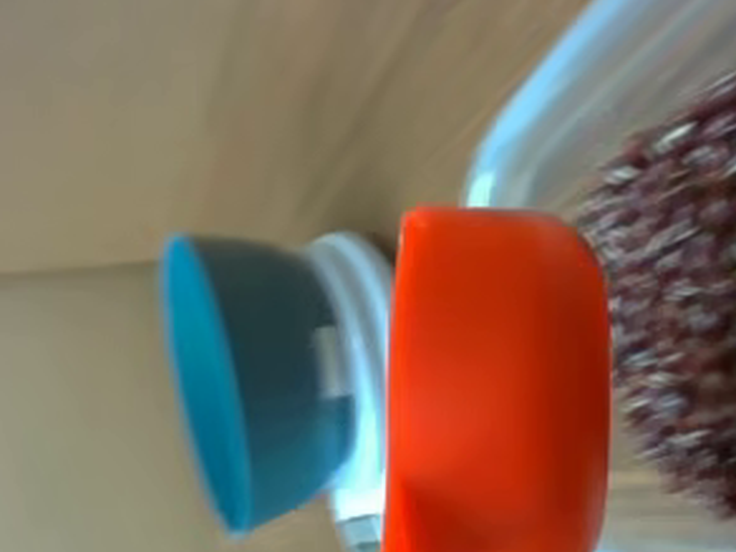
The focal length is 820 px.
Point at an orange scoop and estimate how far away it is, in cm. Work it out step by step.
Location: (502, 344)
Edge pixels: (386, 509), (598, 525)
Size in pixels = √((598 − 386)² + (525 − 509)²) = 213 px
Physical size ≈ 2.5 cm
Distance = focal length × physical size ÷ size in pixels = 820 × 2.5 ÷ 213 = 9.6 cm
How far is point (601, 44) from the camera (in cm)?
15.7
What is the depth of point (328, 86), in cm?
47.5
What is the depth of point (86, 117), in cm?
71.6
